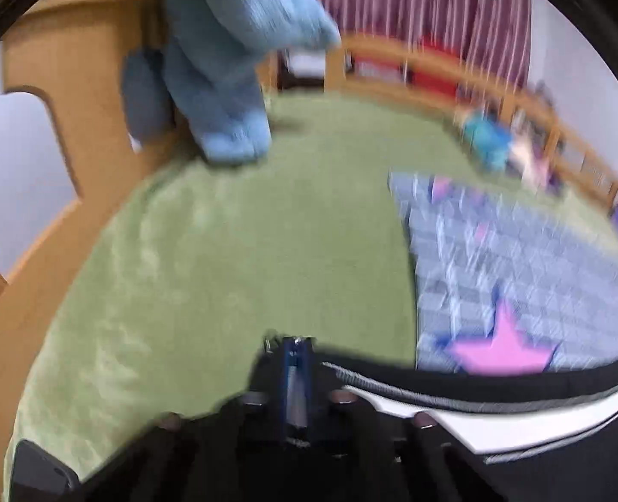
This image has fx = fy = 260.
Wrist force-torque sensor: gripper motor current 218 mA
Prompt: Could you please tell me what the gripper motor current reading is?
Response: It is 218 mA.

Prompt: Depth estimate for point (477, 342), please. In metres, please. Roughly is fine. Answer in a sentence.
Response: The distance between the lens and point (477, 342) is 0.19 metres.

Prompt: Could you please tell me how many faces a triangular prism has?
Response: A triangular prism has five faces.

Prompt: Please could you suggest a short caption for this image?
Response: A gripper's view over a green-covered bed

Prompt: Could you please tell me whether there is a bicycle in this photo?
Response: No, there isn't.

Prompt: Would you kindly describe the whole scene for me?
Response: The photo looks across a bed with a green cover and a wooden frame. A fuzzy light blue plush is at the upper left, and a gray patterned fabric with pink stars lies on the right. Black and white fabric is in the foreground near the gripper, and a striped curtain hangs in the background.

